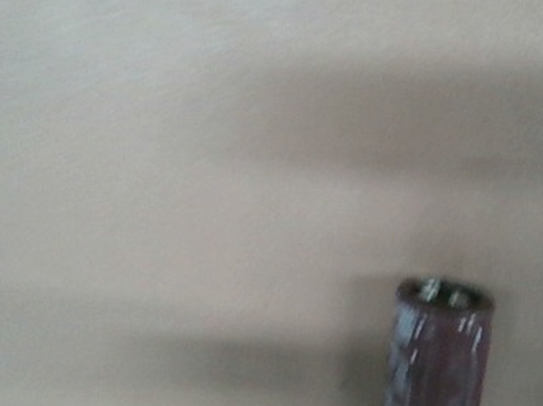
Question: How far from the camera would you say the surface at x=170, y=160 is, in centimeters?
Answer: 20.6cm or so.

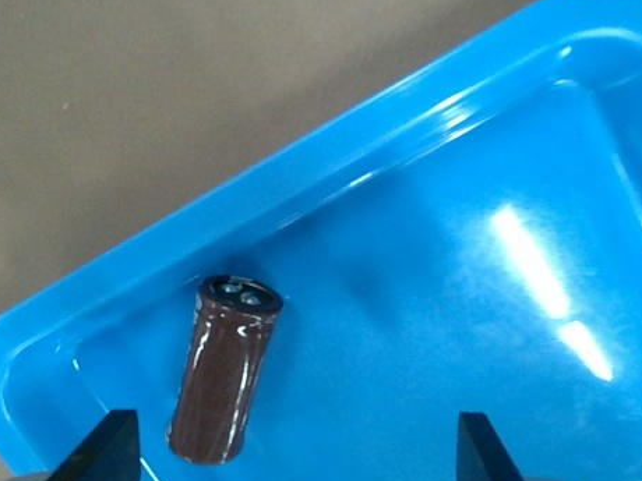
Question: How far from the camera would you say the surface at x=285, y=319 is, in centimeters?
Answer: 20.0cm or so.

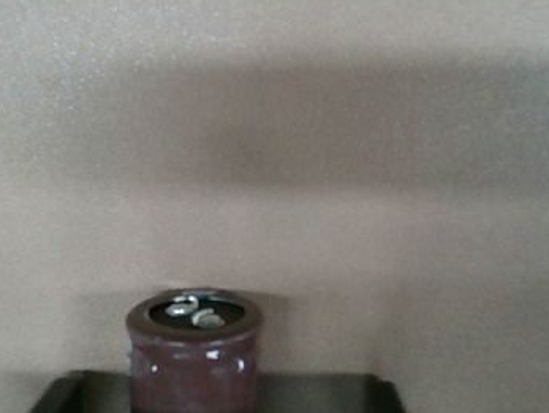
Question: How far from the camera would you say the surface at x=102, y=32 is, in centimeters?
Answer: 13.9cm or so.

